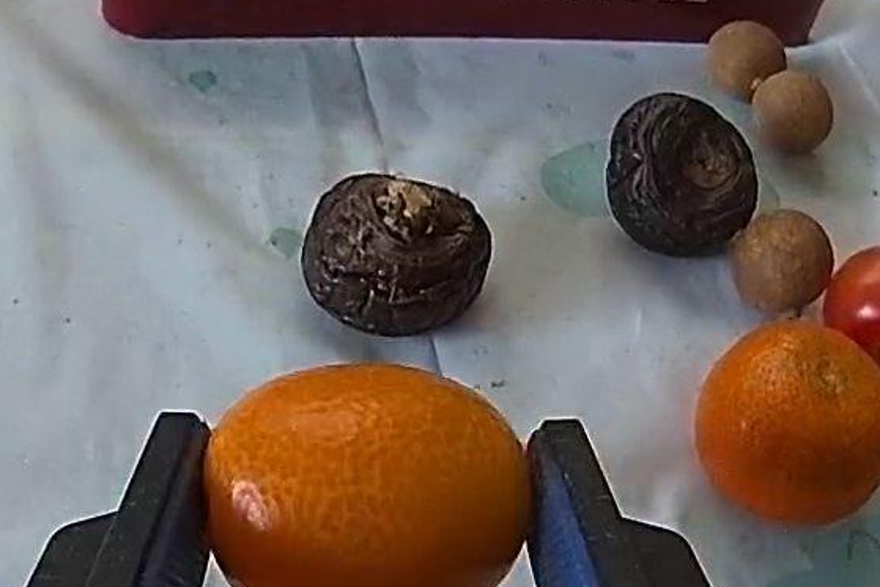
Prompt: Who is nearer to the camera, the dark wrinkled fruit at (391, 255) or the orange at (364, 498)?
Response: the orange

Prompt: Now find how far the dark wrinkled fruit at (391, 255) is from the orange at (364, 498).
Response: approx. 4 in

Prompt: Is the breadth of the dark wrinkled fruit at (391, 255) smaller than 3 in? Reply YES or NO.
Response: YES

